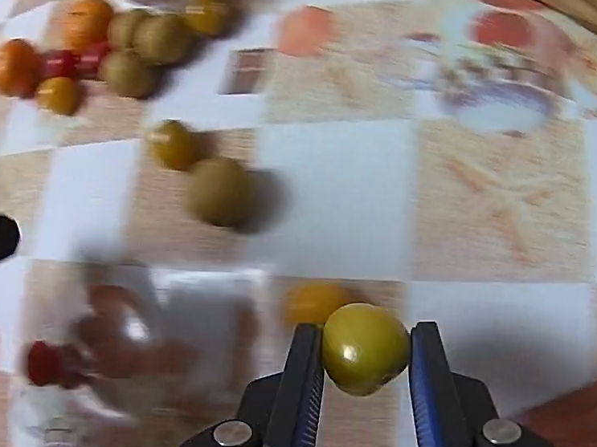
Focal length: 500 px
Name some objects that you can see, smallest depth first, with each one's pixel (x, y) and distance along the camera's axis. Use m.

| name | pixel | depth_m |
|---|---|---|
| yellow cherry tomato | [365, 346] | 0.108 |
| orange fruit | [310, 302] | 0.170 |
| brown kiwi fruit | [220, 192] | 0.178 |
| red cherry tomato | [44, 363] | 0.183 |
| brown kiwi fruit | [124, 72] | 0.216 |
| brown kiwi fruit | [123, 27] | 0.224 |
| red cherry tomato | [89, 60] | 0.228 |
| orange fruit | [59, 95] | 0.234 |
| red cherry tomato | [58, 63] | 0.241 |

